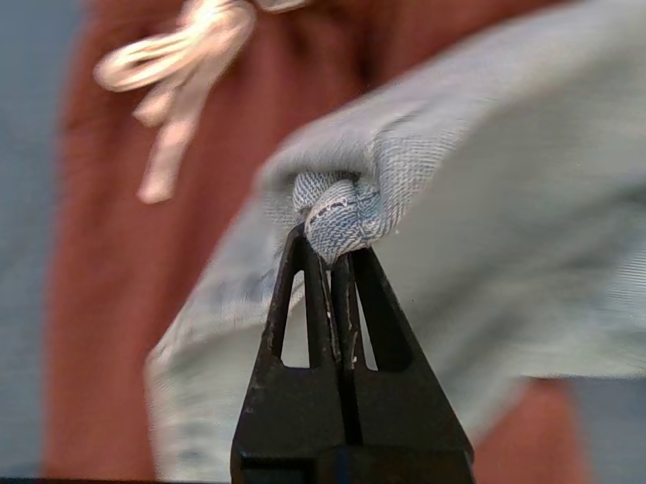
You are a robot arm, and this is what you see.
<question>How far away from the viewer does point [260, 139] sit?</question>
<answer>Maybe 0.190 meters.</answer>
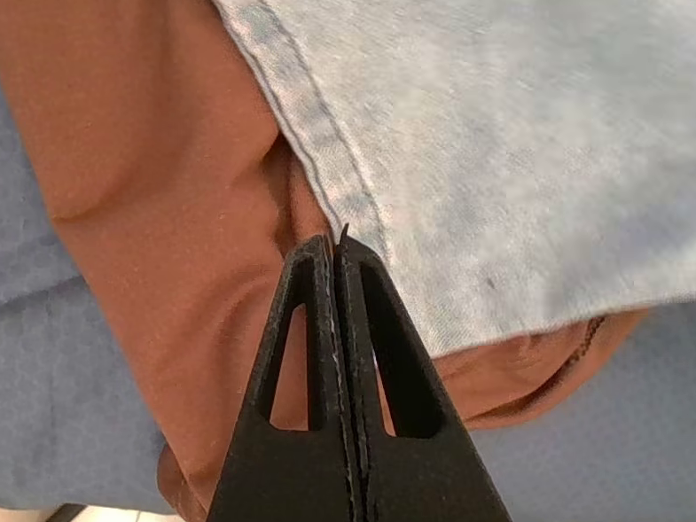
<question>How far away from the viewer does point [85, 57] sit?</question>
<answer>Maybe 0.187 meters.</answer>
